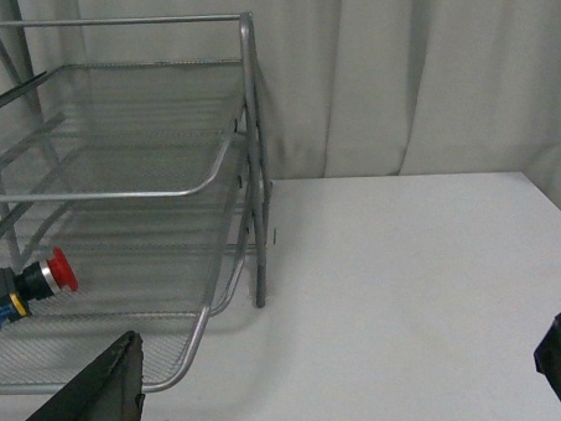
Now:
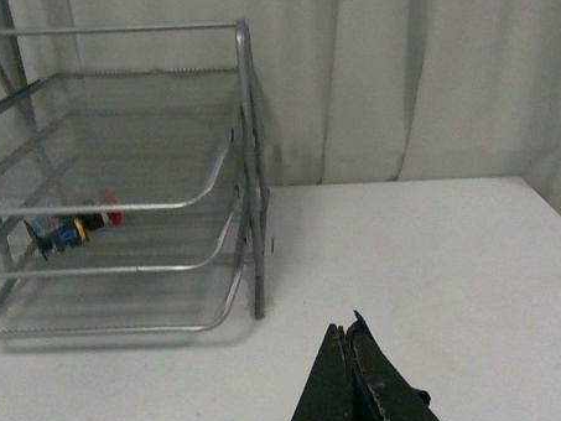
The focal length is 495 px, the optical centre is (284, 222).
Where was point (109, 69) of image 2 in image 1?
[115, 61]
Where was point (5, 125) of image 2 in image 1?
[12, 115]
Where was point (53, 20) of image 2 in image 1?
[60, 10]
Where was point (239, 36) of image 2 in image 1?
[243, 29]
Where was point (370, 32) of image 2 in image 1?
[374, 26]
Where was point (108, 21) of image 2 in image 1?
[114, 13]
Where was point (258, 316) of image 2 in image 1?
[259, 305]
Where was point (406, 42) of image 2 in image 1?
[409, 37]
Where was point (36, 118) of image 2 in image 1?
[43, 109]
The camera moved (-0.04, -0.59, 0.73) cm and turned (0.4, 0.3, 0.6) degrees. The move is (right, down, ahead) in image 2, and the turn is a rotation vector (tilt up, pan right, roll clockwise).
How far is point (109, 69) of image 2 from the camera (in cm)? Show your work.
In image 1: (115, 61)
Lens distortion: small
Corrected for the turn = (115, 61) rotated by (-0.4, -0.3, -0.6) degrees = (111, 66)
Disparity in y = 66 - 69 = -3 px, too small to triangulate
Estimated depth: about 63.0 cm
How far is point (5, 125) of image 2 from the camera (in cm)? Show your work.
In image 1: (12, 115)
Lens distortion: small
Corrected for the turn = (12, 115) rotated by (-0.4, -0.3, -0.6) degrees = (8, 121)
Disparity in y = 121 - 125 = -4 px, too small to triangulate
Estimated depth: about 52.9 cm
